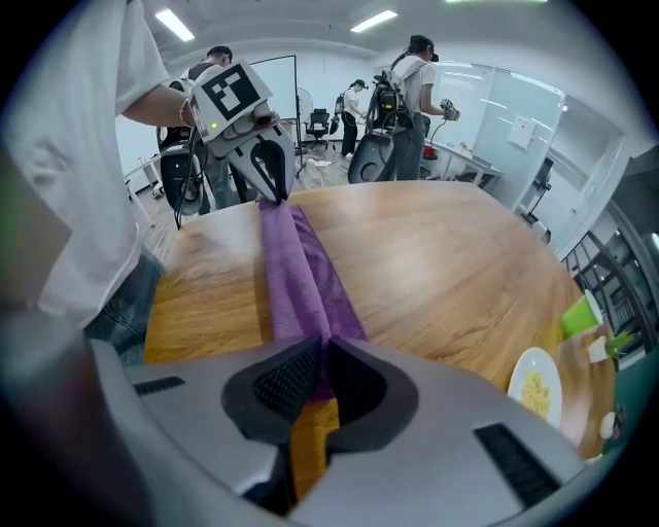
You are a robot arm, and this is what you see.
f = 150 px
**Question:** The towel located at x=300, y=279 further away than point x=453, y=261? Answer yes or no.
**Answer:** no

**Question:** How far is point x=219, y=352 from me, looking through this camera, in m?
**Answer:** 0.119 m

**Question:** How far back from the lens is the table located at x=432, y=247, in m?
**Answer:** 0.215 m

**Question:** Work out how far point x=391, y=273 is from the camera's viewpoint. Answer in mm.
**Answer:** 182 mm

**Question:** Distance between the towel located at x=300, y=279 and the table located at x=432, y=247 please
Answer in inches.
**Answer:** 8.1 in

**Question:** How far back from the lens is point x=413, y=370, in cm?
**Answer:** 5.7 cm

